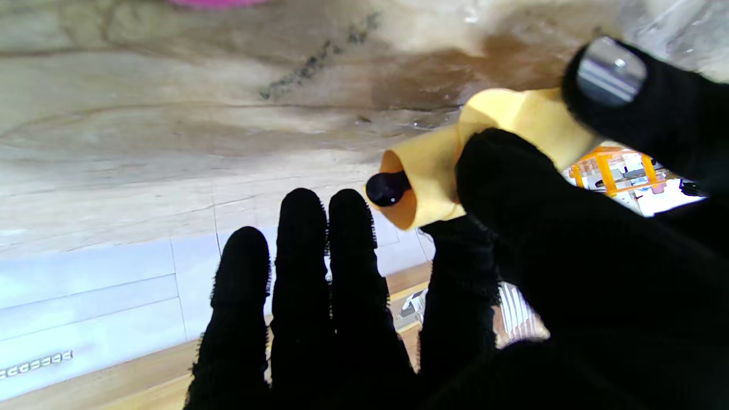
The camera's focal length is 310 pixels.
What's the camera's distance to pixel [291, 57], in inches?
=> It's about 3.2 inches away.
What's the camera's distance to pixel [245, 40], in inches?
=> It's about 2.8 inches away.
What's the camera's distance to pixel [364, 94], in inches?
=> It's about 4.3 inches away.
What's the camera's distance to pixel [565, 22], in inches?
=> It's about 3.6 inches away.
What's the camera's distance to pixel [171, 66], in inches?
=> It's about 3.0 inches away.
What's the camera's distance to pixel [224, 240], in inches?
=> It's about 15.1 inches away.
